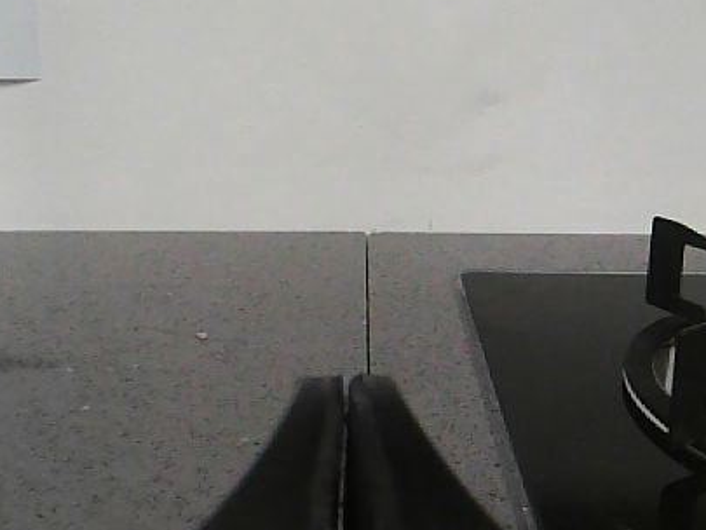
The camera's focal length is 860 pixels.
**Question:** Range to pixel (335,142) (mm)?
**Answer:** about 618 mm

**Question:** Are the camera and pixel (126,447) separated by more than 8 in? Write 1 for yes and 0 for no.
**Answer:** 1

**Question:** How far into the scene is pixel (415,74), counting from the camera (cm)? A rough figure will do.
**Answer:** about 60 cm

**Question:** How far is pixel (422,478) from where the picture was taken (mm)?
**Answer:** about 89 mm

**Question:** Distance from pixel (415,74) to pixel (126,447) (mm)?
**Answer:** about 350 mm

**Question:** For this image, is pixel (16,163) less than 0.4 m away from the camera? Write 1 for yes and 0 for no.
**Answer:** 0

